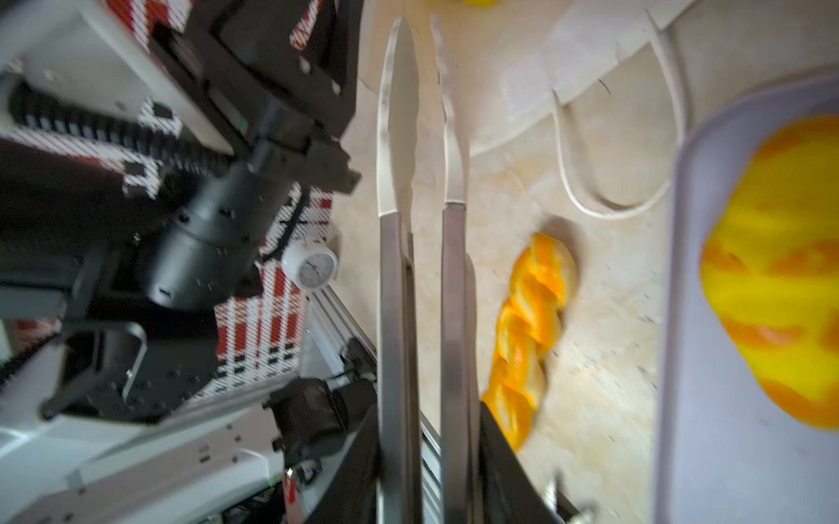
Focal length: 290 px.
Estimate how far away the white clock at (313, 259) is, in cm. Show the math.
Actual size ≈ 7.8 cm
Edge pixels: (291, 279), (327, 247)
Size in pixels = sqrt((327 - 291)^2 + (279 - 247)^2) = 48 px
Distance = focal length * actual size / size in pixels = 290 * 7.8 / 48 = 47.1 cm
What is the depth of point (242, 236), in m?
0.16
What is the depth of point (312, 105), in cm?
14.6
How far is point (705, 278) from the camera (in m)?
0.15
